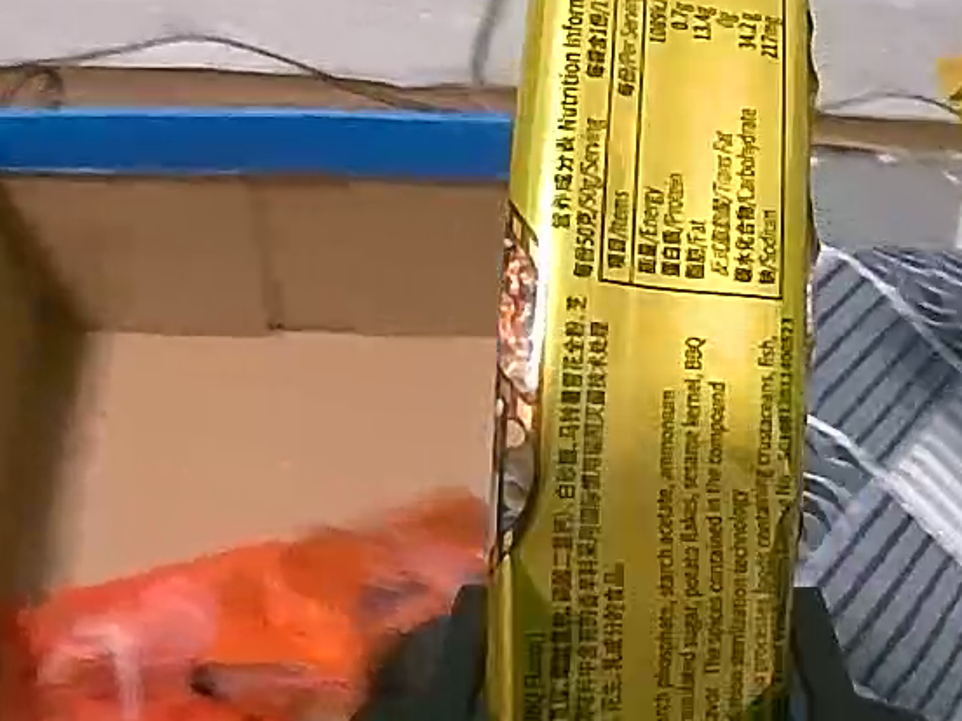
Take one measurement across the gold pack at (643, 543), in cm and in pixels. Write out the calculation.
Physical span ≈ 2.9 cm
Endpoints: (497, 535), (796, 552)
Span in the image = sqrt((796 - 497)^2 + (552 - 535)^2) = 299 px
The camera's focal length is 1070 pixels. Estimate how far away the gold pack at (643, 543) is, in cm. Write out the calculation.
Depth = focal length * physical span / span in the image = 1070 * 2.9 / 299 = 10.4 cm
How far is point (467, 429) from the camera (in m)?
0.370
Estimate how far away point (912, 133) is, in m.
1.029
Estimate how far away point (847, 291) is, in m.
0.414
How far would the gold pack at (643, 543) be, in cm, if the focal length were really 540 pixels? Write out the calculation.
Depth = focal length * physical span / span in the image = 540 * 2.9 / 299 = 5.2 cm
